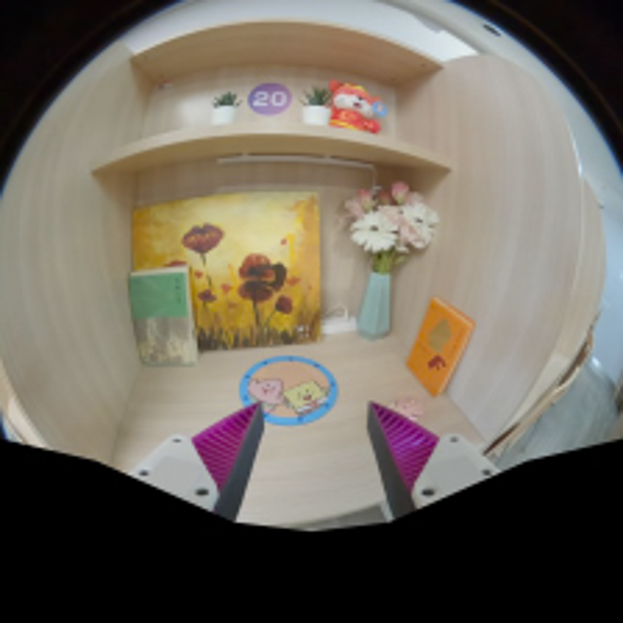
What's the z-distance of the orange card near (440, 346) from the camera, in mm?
Around 470mm.
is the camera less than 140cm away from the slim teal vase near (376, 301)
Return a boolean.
True
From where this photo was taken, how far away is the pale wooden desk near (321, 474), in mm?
Around 334mm.
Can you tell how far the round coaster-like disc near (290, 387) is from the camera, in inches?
Around 20.3in.
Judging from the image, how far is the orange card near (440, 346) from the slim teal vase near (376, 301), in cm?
Around 21.4cm.
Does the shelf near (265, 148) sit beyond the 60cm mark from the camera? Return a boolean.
False
